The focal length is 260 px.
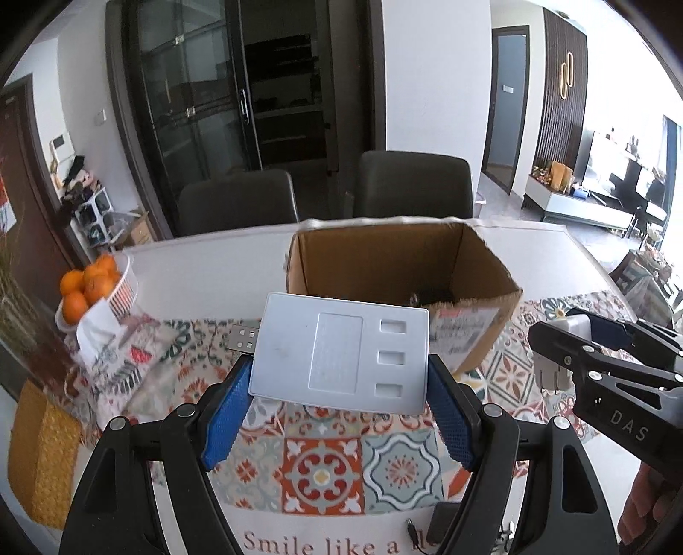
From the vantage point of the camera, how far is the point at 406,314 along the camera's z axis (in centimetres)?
11.4

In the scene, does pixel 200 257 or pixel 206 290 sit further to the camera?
pixel 200 257

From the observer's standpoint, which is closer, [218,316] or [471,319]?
[471,319]

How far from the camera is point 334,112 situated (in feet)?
4.258

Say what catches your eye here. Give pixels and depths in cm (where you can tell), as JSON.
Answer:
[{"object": "flat white USB hub", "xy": [342, 350], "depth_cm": 10.8}, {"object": "printed tissue cover", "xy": [124, 354], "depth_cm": 30.2}, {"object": "woven yellow mat", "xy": [39, 457]}]

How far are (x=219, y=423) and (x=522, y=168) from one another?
311.6 centimetres

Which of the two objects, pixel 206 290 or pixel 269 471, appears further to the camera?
pixel 206 290

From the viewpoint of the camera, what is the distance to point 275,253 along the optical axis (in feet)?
1.807

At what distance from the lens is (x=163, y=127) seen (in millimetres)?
1106

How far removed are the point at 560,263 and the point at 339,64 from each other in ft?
4.683

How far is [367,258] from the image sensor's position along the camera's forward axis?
1.155 feet

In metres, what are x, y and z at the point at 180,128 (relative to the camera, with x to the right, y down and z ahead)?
(-0.952, -0.976, 1.143)

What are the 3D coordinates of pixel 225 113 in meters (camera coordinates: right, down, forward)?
(-0.640, -1.000, 1.133)

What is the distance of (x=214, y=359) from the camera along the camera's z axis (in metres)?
0.367

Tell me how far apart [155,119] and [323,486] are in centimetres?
187.2

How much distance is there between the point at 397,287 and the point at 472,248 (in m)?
0.129

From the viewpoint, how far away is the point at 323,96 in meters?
1.225

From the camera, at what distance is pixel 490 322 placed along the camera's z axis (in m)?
0.239
